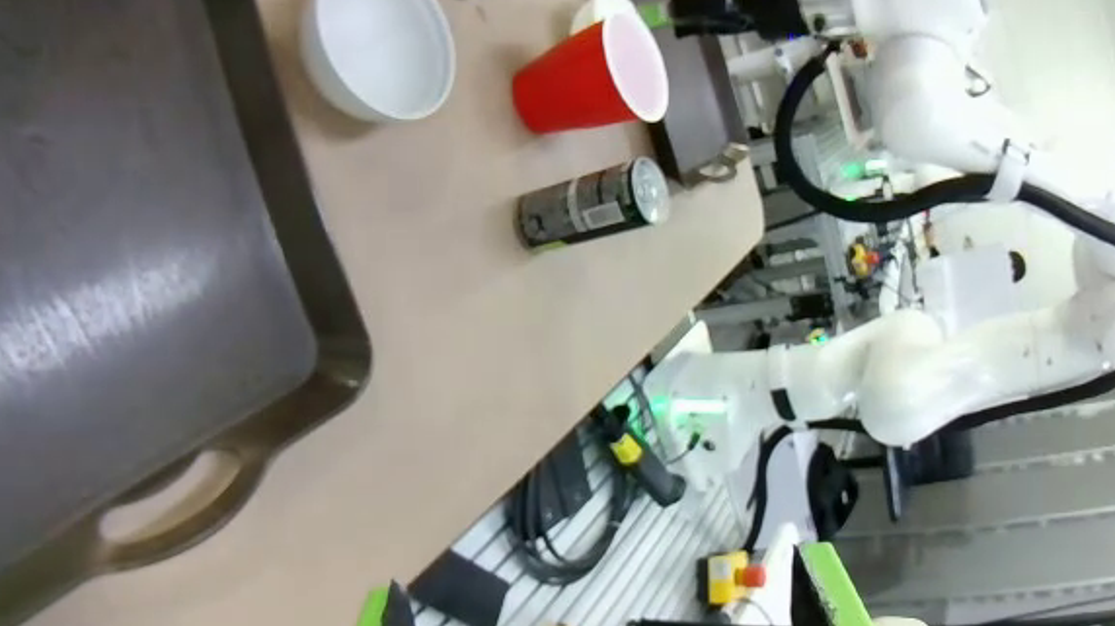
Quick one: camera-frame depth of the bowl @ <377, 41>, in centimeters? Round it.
about 45 centimeters
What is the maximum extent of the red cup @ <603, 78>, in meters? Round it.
about 0.13 meters
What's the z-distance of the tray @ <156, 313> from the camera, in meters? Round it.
about 0.31 meters
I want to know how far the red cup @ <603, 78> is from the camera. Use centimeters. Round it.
about 52 centimeters
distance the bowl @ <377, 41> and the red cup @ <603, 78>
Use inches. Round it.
about 7 inches
